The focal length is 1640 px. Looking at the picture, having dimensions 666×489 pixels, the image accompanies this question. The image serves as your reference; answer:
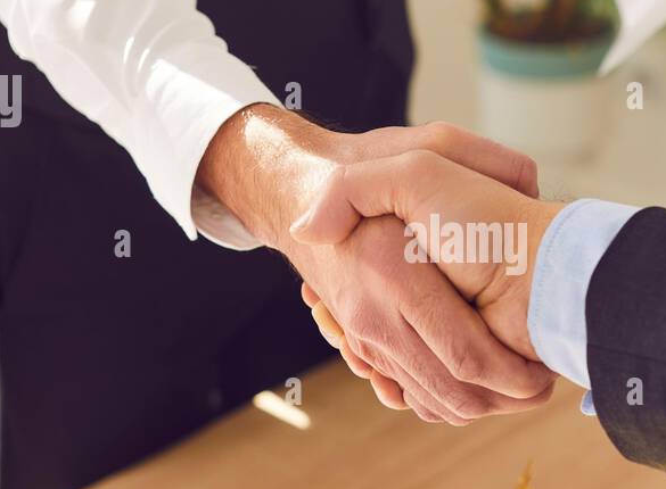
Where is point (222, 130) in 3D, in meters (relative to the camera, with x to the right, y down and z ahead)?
(-0.08, -0.08, 1.17)

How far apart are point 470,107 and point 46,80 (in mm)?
2198

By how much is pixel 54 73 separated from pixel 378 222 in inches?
12.0

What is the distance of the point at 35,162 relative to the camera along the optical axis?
1.45 m

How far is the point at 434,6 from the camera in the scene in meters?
3.44

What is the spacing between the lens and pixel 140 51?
1.21 meters

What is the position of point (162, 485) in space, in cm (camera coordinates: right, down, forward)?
(-13, 19, 128)

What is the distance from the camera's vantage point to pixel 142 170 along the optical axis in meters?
1.23

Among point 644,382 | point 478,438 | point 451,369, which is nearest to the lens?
point 644,382

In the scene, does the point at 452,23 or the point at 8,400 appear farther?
the point at 452,23

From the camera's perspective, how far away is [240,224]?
1.22 m

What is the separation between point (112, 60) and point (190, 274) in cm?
36

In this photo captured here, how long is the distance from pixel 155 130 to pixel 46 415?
0.42m

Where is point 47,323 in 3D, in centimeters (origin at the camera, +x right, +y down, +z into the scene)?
(-26, 7, 150)

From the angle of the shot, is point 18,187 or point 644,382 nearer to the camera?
point 644,382

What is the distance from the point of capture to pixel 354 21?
156cm

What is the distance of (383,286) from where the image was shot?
1.10 m

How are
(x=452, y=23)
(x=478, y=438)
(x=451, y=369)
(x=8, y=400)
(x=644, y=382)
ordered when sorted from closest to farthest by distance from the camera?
(x=644, y=382) → (x=451, y=369) → (x=478, y=438) → (x=8, y=400) → (x=452, y=23)

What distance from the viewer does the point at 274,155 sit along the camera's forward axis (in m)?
1.14

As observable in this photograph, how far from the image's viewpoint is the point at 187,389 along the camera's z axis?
1531 millimetres

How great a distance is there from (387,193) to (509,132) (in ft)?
6.42

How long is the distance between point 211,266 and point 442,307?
51cm
